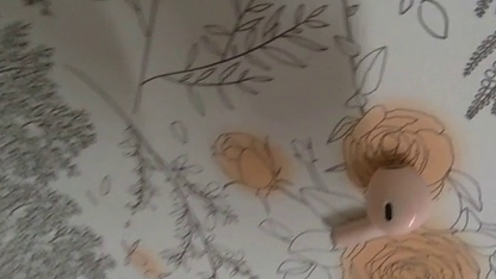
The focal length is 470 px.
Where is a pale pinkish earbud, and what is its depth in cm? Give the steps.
Location: (396, 194)
Opposite edges: (373, 176), (384, 235)
Size in pixels = sqrt((384 - 373)**2 + (235 - 176)**2) = 60 px
Physical size ~ 1.4 cm
Distance from the camera = focal length * physical size / size in pixels = 470 * 1.4 / 60 = 11.0 cm
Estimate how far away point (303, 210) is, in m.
0.131
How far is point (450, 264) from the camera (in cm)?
12.7
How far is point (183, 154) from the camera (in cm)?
13.2
